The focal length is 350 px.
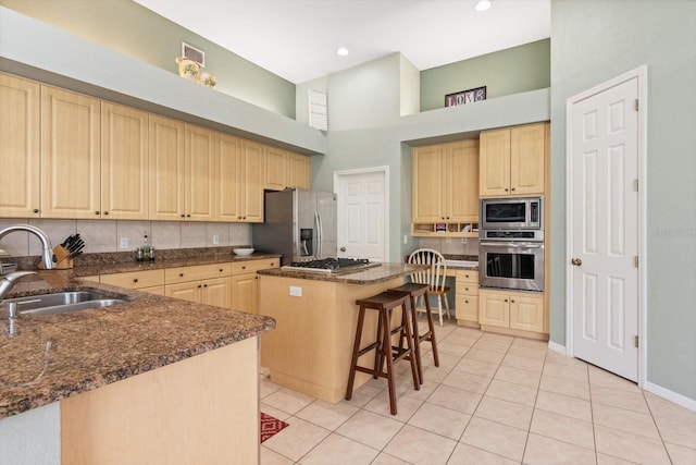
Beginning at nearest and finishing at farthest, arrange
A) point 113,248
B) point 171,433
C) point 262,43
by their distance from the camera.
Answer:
point 171,433
point 113,248
point 262,43

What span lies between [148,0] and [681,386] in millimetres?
5899

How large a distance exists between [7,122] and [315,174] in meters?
3.55

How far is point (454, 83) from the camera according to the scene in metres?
5.20

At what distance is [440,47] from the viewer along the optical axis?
15.5ft

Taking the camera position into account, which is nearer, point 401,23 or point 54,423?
point 54,423

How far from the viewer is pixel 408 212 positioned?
196 inches

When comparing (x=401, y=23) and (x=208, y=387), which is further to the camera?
(x=401, y=23)

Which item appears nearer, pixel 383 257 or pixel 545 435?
pixel 545 435

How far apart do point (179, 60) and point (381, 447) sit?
4.27m

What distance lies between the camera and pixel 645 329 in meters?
2.71

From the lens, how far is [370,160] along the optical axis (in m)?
4.99

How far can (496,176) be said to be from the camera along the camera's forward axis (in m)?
4.21

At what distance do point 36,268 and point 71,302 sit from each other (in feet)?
4.69

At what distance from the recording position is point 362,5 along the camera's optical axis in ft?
12.5

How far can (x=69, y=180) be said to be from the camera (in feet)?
9.69

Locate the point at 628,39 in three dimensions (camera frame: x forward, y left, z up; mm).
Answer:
(2838, -2302, 1582)

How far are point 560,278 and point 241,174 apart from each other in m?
3.86

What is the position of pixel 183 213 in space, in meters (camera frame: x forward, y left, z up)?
(3.83, 1.83, 0.21)

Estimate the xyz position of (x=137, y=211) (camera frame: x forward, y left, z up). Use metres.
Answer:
(3.43, 2.09, 0.21)

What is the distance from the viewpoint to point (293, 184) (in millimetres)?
5219

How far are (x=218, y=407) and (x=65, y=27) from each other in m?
3.92

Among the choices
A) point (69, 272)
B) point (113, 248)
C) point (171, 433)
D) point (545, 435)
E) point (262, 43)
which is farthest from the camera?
point (262, 43)
